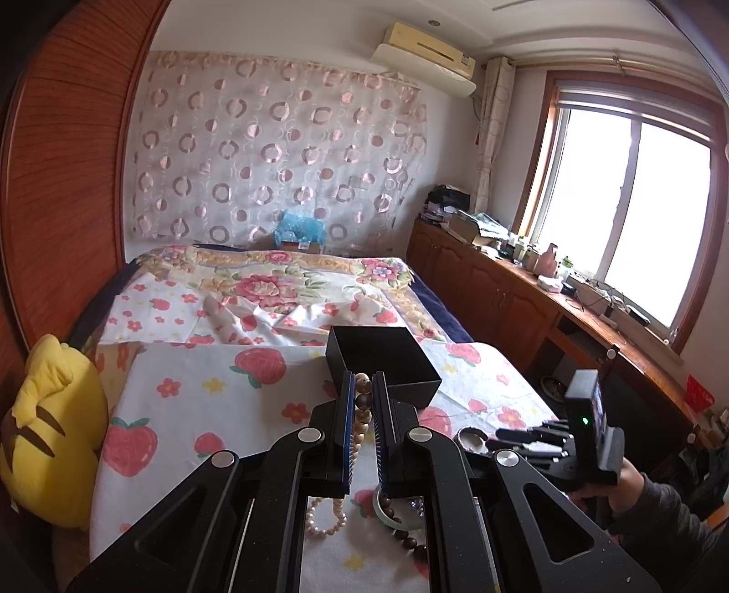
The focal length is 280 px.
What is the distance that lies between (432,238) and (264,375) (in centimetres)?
202.3

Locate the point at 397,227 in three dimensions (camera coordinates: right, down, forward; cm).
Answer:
(29.0, -71.1, 233.2)

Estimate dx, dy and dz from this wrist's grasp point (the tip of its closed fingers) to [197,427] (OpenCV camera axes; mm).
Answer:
(-192, 100, 133)

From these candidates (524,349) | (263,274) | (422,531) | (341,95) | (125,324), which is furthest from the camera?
(341,95)

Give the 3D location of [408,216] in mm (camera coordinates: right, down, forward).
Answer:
(385, -808, 2312)

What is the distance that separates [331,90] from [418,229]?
4.516ft

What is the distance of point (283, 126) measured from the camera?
161.3 cm

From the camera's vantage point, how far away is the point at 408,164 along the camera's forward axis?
204.3 centimetres

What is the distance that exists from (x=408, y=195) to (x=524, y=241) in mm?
1023

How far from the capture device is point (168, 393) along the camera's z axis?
0.937 ft

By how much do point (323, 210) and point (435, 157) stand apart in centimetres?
106.9

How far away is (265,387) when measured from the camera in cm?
35.0

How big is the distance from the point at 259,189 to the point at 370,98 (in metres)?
1.094

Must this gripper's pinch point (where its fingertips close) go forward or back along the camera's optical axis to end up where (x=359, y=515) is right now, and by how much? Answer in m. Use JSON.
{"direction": "forward", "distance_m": 0.096}

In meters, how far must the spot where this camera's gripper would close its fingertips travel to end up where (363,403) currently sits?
0.013

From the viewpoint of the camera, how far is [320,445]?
0.076m

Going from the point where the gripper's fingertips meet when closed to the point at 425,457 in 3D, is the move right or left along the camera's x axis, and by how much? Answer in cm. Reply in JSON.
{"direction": "right", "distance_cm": 1.8}

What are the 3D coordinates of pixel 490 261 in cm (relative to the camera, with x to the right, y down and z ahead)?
(79.2, -30.7, 161.8)

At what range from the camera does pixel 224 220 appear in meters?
1.813

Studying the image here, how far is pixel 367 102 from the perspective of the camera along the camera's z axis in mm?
1687

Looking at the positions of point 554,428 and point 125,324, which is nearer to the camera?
point 554,428

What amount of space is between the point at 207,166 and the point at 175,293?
4.053 ft

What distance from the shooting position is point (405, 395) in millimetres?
346

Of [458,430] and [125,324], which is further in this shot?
[125,324]

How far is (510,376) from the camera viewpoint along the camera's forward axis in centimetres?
49.2

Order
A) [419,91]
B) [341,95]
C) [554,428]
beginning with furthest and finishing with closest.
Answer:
[419,91] > [341,95] > [554,428]

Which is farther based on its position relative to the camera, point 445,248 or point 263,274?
point 445,248
